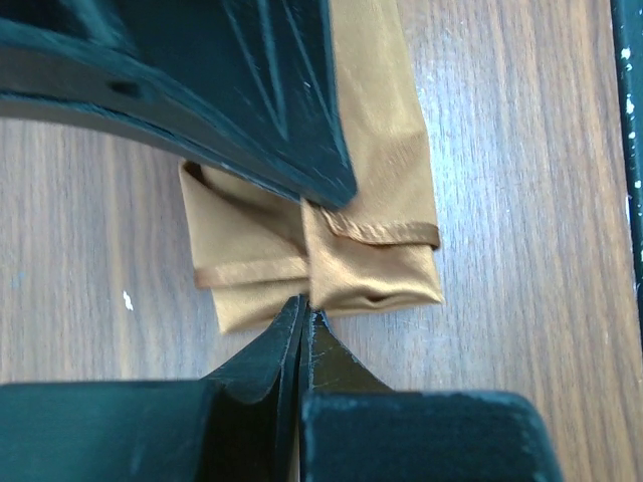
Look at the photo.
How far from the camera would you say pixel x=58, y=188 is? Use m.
0.184 metres from the camera.
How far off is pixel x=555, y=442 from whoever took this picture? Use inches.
It's roughly 6.5 inches from the lens.
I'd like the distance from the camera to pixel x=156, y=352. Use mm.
Pixel x=156, y=352 sits about 175 millimetres away.
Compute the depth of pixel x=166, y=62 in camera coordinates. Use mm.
Maybe 74 millimetres.
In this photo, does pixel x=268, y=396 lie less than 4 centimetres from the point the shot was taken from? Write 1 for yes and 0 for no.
0
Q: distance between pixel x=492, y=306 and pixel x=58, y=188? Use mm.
About 207 millimetres.
